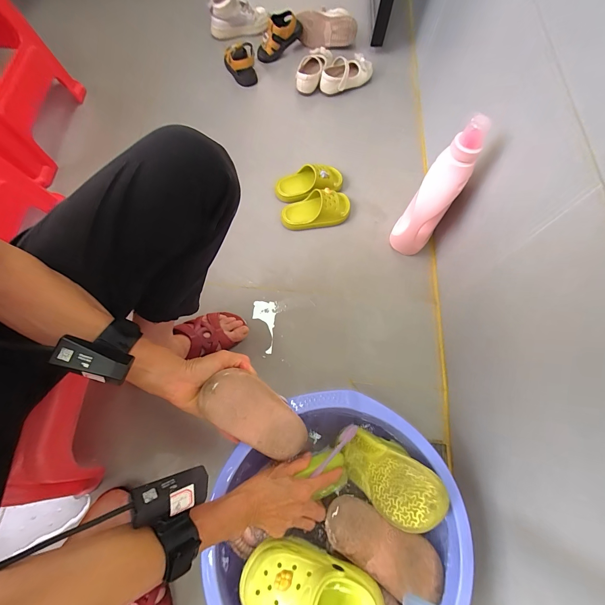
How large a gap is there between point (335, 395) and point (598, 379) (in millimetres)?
307

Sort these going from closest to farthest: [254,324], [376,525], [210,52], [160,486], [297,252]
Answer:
[160,486] < [376,525] < [254,324] < [297,252] < [210,52]

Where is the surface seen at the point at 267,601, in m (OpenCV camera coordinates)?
(-0.042, 0.355, 0.355)

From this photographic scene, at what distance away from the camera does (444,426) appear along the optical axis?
1.975ft

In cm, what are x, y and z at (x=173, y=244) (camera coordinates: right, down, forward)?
(-15.4, -6.9, 35.8)

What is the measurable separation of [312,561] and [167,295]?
0.393m

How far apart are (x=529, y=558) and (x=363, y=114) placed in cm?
103.9

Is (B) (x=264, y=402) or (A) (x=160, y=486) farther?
(B) (x=264, y=402)

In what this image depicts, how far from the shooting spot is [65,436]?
455mm

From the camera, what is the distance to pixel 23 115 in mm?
691

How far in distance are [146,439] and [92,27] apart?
169.1 cm

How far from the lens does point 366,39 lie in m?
1.041

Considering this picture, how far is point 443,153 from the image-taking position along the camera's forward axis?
0.541 metres

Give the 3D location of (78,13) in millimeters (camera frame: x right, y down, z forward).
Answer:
(-941, -1214, 1262)

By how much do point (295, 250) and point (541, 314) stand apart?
0.496 metres

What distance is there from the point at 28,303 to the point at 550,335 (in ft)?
1.987

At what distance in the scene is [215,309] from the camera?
2.181 ft

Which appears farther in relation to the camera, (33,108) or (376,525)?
(33,108)

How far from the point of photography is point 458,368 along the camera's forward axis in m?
0.535

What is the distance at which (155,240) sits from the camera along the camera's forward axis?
0.356 meters

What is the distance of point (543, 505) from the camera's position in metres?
0.365

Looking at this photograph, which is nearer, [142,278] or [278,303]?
[142,278]

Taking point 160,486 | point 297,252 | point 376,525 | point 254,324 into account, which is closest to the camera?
point 160,486
